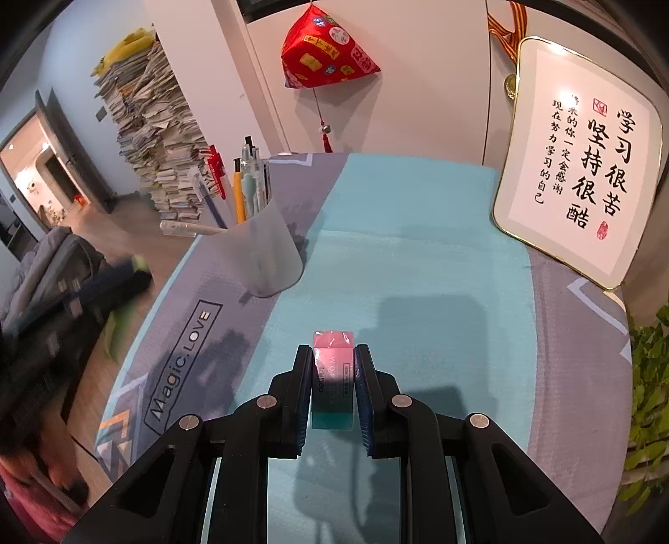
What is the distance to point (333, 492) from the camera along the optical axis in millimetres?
147

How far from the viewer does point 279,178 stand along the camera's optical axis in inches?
15.40

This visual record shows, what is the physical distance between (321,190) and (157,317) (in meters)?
0.284

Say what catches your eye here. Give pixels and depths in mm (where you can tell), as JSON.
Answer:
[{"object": "frosted pen cup", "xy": [261, 247], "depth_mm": 210}, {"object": "pink-and-teal eraser", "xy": [333, 377], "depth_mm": 113}, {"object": "plant", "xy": [648, 389]}, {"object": "framed calligraphy board", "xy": [581, 168]}, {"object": "red paper ornament", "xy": [322, 50]}, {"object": "mat", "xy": [418, 260], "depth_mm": 248}]

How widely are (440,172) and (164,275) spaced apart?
1.325m

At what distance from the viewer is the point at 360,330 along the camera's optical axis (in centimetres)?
22.0

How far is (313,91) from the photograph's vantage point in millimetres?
488

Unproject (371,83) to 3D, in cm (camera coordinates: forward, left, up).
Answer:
(43.1, -8.4, 44.2)

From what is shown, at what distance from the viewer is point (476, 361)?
18.1 centimetres

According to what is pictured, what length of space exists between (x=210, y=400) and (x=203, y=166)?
103.5cm

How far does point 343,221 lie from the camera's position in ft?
0.980

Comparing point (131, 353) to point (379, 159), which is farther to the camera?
point (379, 159)

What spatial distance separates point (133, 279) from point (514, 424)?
10.97 inches

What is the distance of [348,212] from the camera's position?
12.05 inches

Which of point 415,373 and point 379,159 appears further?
point 379,159

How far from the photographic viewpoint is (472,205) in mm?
275

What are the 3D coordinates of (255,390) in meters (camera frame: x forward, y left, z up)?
(0.206, 0.068, -0.092)
